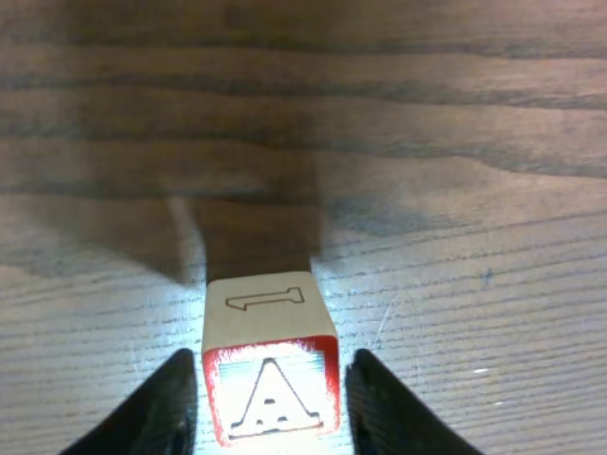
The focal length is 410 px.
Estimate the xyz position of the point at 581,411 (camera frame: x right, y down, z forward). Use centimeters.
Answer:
(10.0, 6.6, 15.6)

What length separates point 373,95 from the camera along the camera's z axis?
10.1cm

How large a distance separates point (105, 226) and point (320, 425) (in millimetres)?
71

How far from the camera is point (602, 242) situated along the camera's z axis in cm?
13.0

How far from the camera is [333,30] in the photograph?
0.310 ft

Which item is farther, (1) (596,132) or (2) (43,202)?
(1) (596,132)

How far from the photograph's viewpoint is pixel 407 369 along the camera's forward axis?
135 millimetres

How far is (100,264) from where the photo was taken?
0.341ft

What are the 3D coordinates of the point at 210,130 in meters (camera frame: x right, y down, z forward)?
(-0.022, -0.023, 0.097)

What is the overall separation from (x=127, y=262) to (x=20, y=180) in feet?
0.105

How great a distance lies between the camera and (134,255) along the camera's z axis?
0.105 m

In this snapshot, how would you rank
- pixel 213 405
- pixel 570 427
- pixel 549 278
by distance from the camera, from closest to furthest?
1. pixel 213 405
2. pixel 549 278
3. pixel 570 427

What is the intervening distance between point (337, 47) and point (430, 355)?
97 millimetres

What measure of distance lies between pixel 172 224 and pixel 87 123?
0.102 feet

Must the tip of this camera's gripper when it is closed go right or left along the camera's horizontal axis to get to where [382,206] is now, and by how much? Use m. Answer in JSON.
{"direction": "right", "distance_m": 0.030}

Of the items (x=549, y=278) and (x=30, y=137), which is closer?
(x=30, y=137)

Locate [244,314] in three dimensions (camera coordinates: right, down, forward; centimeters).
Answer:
(-1.4, 2.0, 9.6)

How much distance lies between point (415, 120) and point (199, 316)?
0.078 metres

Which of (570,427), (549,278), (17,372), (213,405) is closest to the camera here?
(213,405)

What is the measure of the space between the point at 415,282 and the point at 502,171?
38 millimetres

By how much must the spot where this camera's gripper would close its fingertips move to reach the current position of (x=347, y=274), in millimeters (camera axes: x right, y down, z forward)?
(21, -20, 23)

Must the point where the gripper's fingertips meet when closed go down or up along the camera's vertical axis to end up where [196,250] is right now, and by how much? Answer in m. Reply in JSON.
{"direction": "up", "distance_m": 0.028}

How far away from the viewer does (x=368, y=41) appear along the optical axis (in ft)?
0.317

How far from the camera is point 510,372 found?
0.143 metres

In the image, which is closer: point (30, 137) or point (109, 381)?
point (30, 137)

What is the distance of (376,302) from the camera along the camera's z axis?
0.123 m

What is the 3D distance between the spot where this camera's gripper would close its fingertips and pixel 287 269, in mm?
30
